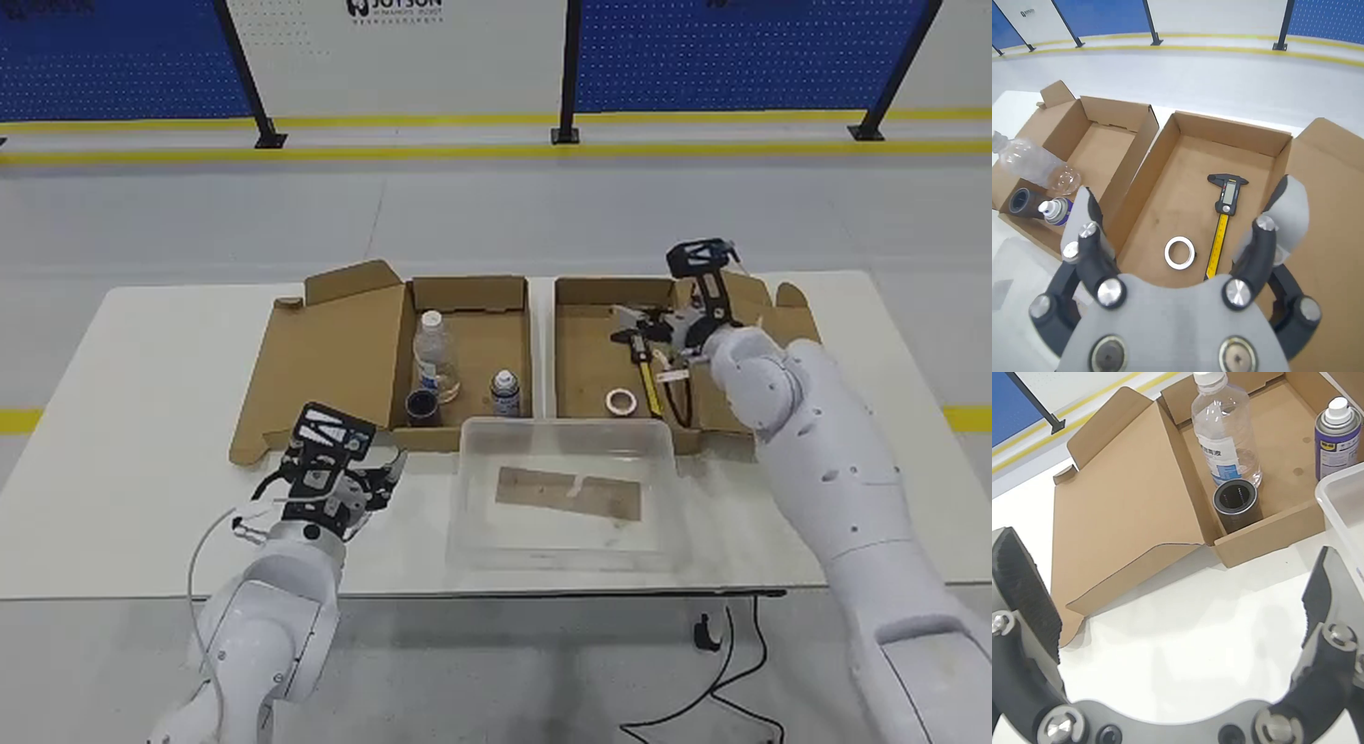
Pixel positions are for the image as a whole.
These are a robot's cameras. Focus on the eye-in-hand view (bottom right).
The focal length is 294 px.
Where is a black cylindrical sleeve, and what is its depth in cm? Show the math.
Location: (1236, 505)
Endpoints: (1216, 513), (1257, 494)
Size in pixels = sqrt((1257 - 1216)^2 + (513 - 494)^2) = 45 px
True size: about 5.0 cm
Depth = focal length * true size / size in pixels = 294 * 5.0 / 45 = 32.7 cm
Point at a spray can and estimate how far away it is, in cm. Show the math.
Location: (1336, 437)
Endpoints: (1314, 439), (1360, 439)
Size in pixels = 1360 - 1314 = 46 px
True size: about 4.4 cm
Depth = focal length * true size / size in pixels = 294 * 4.4 / 46 = 28.1 cm
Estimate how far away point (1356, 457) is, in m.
0.326
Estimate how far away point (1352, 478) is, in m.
0.267
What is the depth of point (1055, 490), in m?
0.593
